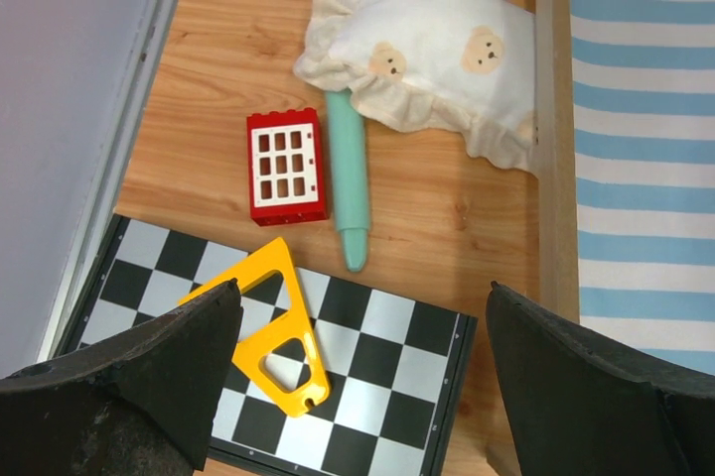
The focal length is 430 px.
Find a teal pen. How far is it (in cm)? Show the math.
Pixel: (346, 128)
Opposite edges: (343, 91), (355, 271)
Apparent size = √((355 − 343)² + (271 − 91)²) = 180 px
Real size ≈ 16.0 cm
Depth = focal length × real size ÷ apparent size = 430 × 16.0 ÷ 180 = 38.2 cm
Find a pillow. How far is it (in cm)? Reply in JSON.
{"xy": [431, 59], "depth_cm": 36.3}
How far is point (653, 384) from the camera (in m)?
0.07
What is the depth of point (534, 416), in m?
0.11
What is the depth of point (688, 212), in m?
0.31
